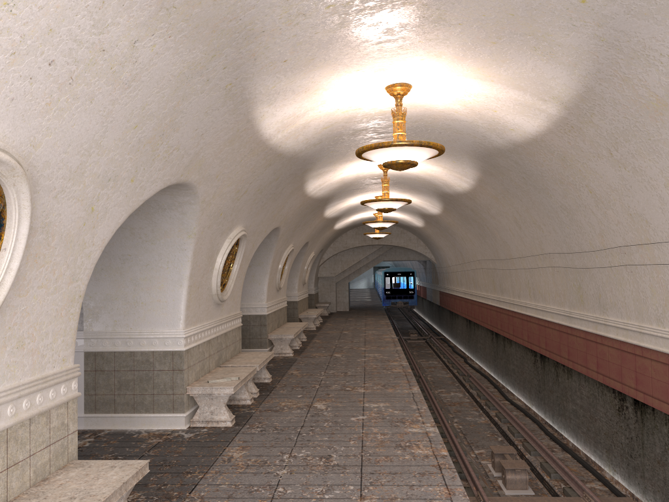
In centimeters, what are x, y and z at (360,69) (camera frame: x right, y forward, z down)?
(27, 586, -183)

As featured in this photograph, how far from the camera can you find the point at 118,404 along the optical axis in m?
7.30

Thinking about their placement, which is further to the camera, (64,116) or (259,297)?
(259,297)

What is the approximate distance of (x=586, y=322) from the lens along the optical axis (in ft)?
28.4

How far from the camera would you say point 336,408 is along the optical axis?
8148mm

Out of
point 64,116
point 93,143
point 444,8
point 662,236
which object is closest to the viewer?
point 64,116

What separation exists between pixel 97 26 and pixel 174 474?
4.19 m

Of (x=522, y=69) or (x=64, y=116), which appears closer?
(x=64, y=116)

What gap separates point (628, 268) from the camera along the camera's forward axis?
703 centimetres

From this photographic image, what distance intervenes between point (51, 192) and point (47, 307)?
0.89 metres

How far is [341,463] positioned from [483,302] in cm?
1140

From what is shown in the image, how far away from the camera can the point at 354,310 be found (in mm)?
28662

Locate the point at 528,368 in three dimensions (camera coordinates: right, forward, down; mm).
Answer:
(4105, 12235, 2477)

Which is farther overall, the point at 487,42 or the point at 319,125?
the point at 319,125

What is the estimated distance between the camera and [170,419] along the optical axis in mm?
7252

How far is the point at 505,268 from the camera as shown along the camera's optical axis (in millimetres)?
13216

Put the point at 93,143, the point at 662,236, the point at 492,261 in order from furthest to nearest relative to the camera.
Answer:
the point at 492,261, the point at 662,236, the point at 93,143

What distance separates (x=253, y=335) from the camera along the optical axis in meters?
13.3

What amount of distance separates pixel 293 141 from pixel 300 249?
440 inches

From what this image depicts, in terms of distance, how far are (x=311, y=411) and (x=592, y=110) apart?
5156 mm

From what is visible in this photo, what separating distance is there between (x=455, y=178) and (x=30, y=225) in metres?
8.94

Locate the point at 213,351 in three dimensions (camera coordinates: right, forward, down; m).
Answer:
(-1.81, 8.64, 1.50)

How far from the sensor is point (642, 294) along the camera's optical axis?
268 inches
